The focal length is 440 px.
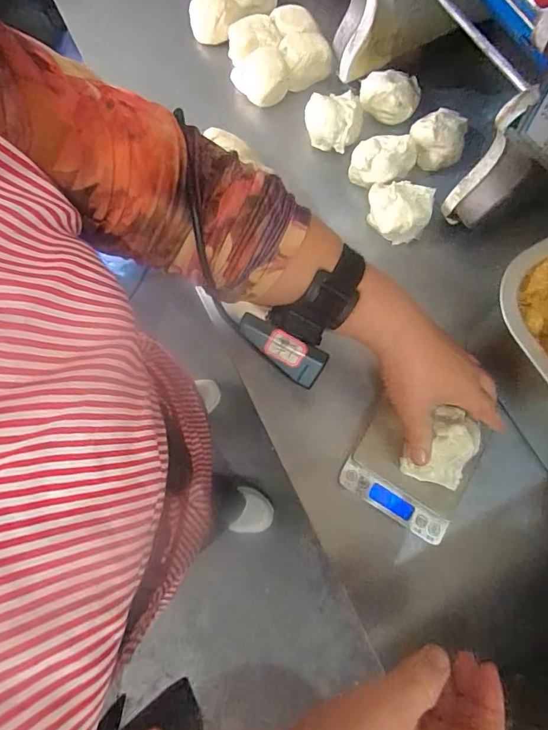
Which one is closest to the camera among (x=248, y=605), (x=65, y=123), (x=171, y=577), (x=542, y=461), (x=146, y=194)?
(x=65, y=123)

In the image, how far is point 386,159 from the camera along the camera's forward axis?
0.458m

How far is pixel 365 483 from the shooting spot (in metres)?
0.433

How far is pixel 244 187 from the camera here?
0.884ft

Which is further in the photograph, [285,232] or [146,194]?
[285,232]

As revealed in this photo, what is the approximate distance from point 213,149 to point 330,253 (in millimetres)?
103

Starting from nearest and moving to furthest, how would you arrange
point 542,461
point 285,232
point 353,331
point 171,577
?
point 285,232, point 353,331, point 171,577, point 542,461

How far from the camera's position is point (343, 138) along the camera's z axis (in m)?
0.476

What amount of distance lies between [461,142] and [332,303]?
0.327m

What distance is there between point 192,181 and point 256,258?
6.2 centimetres

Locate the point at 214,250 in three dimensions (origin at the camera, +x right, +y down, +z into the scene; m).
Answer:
(-0.038, -0.076, 0.281)

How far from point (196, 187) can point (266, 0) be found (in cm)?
42.5

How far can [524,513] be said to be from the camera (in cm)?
45.5

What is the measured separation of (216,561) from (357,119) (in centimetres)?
112.2

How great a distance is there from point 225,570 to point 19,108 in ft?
4.030

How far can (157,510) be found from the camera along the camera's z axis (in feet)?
1.014

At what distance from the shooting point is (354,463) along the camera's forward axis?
0.435 meters

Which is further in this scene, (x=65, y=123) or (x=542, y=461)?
(x=542, y=461)

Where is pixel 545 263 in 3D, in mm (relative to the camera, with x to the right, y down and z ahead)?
(205, -78, 317)

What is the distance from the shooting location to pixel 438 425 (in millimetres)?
382

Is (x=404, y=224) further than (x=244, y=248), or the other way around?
(x=404, y=224)

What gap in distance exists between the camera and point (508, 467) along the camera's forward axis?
0.436 metres

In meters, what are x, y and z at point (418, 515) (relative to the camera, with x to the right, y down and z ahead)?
(0.133, 0.131, 0.426)
